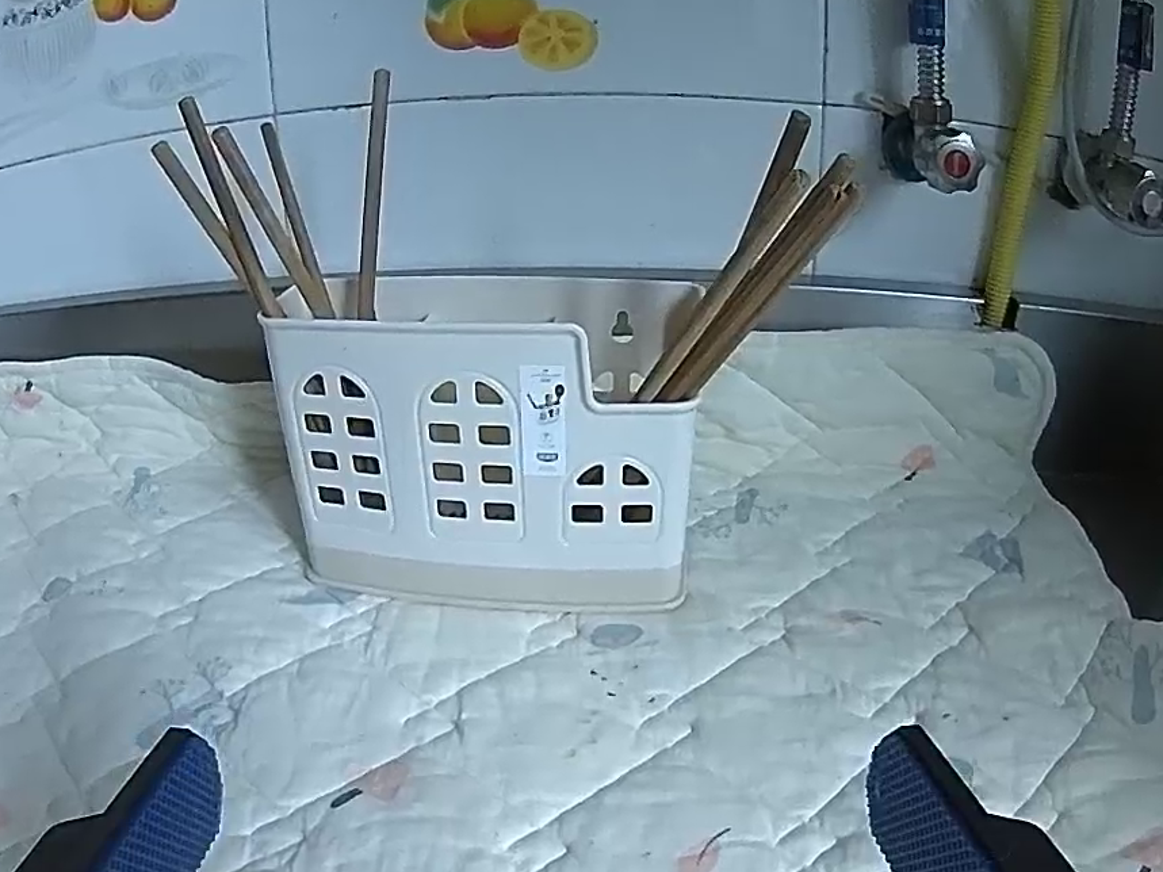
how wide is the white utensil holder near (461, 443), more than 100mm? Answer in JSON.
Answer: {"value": true}
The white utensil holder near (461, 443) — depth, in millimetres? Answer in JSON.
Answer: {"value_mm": 360}
